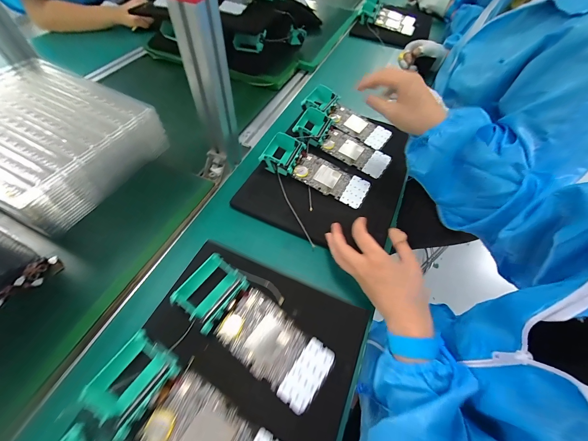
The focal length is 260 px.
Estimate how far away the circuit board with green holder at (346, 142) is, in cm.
49.6
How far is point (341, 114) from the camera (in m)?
0.528
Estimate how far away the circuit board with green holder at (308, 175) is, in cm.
45.1
